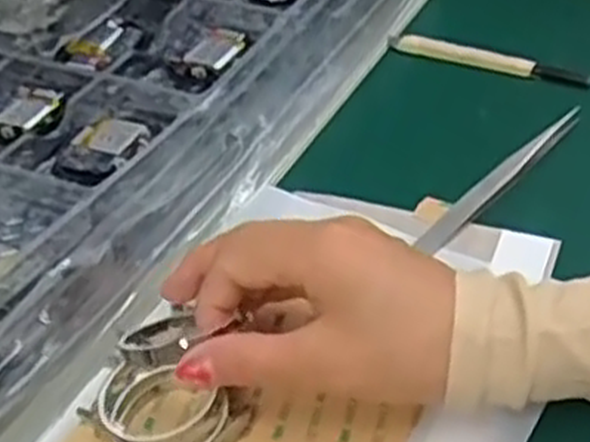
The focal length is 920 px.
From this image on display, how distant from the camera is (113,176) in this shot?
41.0 centimetres

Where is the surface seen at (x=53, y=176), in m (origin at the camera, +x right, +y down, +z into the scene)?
(-0.101, -0.018, 0.422)

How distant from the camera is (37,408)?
15.62 inches

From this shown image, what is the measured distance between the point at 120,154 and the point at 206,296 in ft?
0.340

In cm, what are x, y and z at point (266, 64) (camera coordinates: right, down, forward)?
(-1.2, -7.7, 47.3)

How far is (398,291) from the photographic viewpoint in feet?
1.012

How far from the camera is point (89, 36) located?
0.506m

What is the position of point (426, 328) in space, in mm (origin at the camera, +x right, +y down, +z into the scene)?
(44, 36, 303)

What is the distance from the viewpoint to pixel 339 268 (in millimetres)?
312

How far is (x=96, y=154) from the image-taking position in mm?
421

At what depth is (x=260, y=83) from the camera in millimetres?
469

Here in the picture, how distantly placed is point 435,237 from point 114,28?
204mm

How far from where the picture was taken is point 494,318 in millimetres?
302

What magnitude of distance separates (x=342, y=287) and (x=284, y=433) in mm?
75

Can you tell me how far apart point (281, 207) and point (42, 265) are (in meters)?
0.114

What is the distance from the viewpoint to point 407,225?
423 millimetres

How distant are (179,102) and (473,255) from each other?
160 mm
